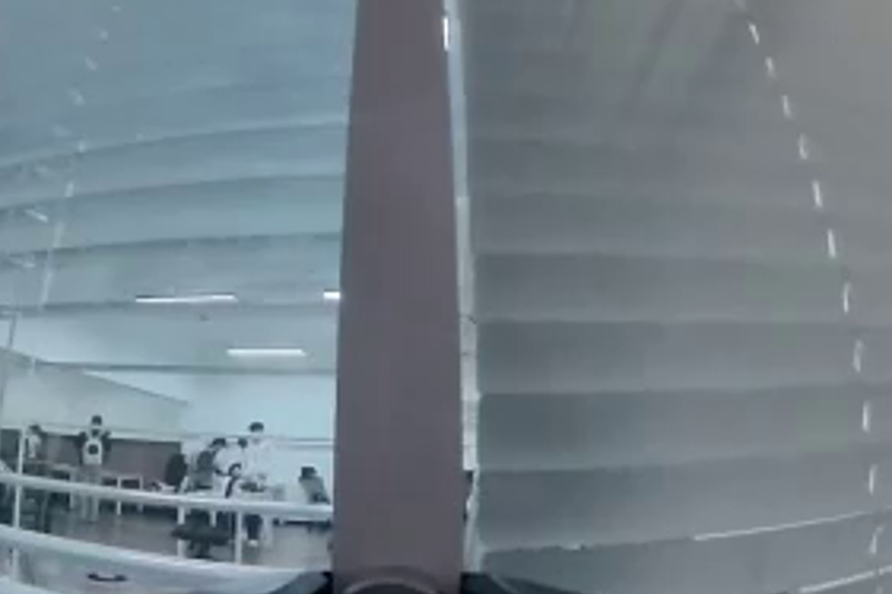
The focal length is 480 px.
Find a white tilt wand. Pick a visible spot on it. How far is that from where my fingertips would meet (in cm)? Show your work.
Where the fingertips would meet: at (366, 567), depth ≈ 10.7 cm
White tilt wand: at (398, 173), depth ≈ 11.3 cm
Ahead = object depth − fingertip depth = 11.3 − 10.7 = 0.6 cm
Right of the fingertips ≈ 0.7 cm
Down from the fingertips ≈ -9.4 cm
Straight-line distance = √(ahead² + right² + down²) = √(0.6² + 0.7² + (-9.4)²) = 9.4 cm
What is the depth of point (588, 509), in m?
0.14
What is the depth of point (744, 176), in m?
0.16
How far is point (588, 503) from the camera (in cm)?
13.6
